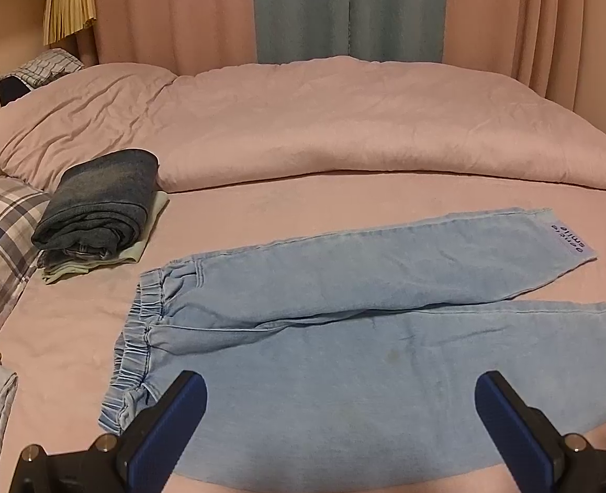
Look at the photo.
Find the distance between the rumpled pink duvet at (344,128) and the camera. Tell me briefly.
Answer:
563 millimetres.
depth of the point at (494,143)
Tell me briefly.
Answer:
I'd say 529 millimetres.
Which sits in front relative to the camera, the point at (431,362) or the point at (136,138)? Tell me briefly.
Answer:
The point at (431,362) is closest.
How far is the rumpled pink duvet at (344,128) away from the point at (389,474)? Tell me briefly.
Answer:
approx 535 millimetres
how far past the point at (494,422) is the point at (559,348), depth-wise
Tell me briefly.
Answer:
Around 181 millimetres, I think.
The point at (418,218) from the point at (559,348), distance? Tell me briefly.
Answer:
Best guess: 278 millimetres.
Which is farther away in this picture, the point at (389,474) or the point at (418,218)? Tell me briefly.
Answer:
The point at (418,218).
Length of the straight line joining the point at (494,422) and the point at (431,362)? Tell me briefly.
Answer:
I get 216 millimetres.
